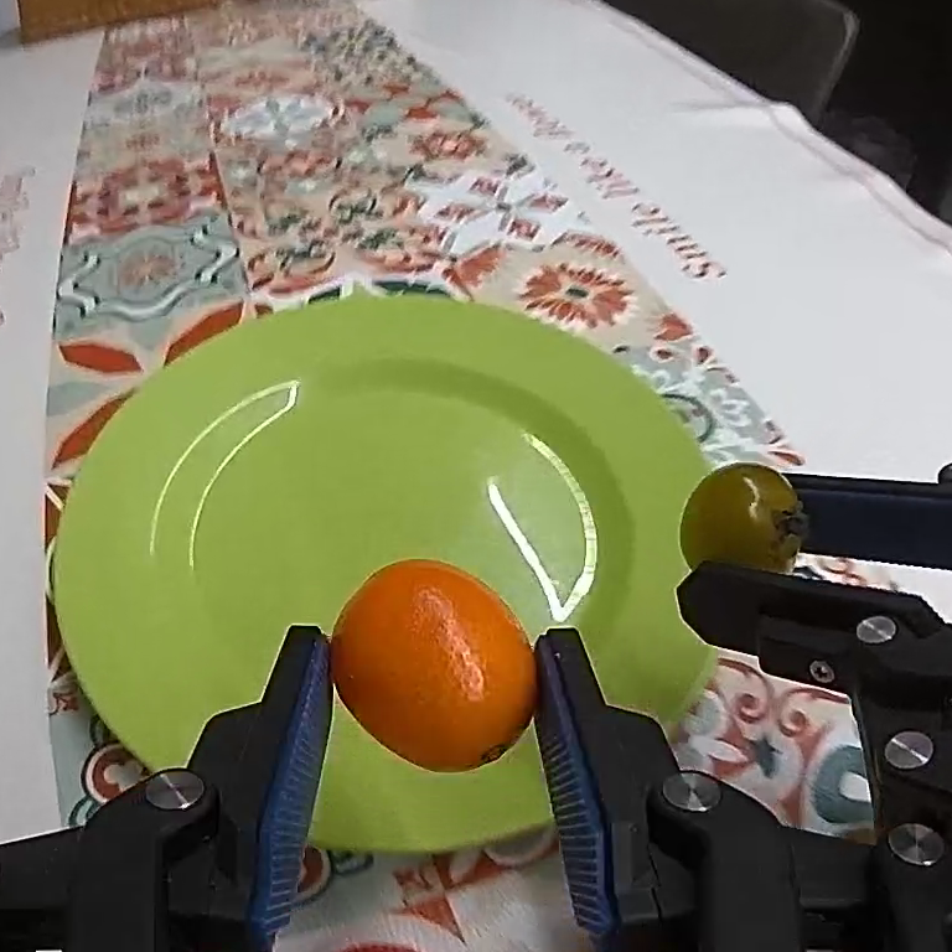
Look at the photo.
measured depth of the small orange fruit at pixel column 429, row 656:
11 centimetres
viewer distance to the green plate:
27 centimetres
breadth of the small orange fruit at pixel column 429, row 656:
3 centimetres
Distance (the green plate at pixel column 319, row 444, the patterned runner at pixel column 270, row 159):
27 centimetres
